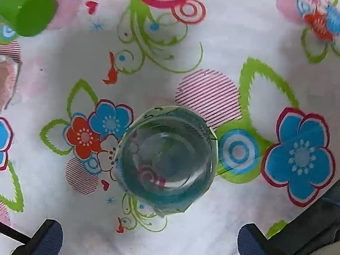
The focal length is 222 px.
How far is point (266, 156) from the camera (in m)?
0.17
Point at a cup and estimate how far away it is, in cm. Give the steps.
Position in the image: (167, 159)
Edges: (140, 201), (197, 114)
Apparent size = sqrt((197 - 140)**2 + (201 - 114)**2) = 104 px
Real size ~ 5.8 cm
Depth = focal length * real size / apparent size = 222 * 5.8 / 104 = 12.4 cm
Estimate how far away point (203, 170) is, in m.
0.12
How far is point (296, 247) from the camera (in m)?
0.32
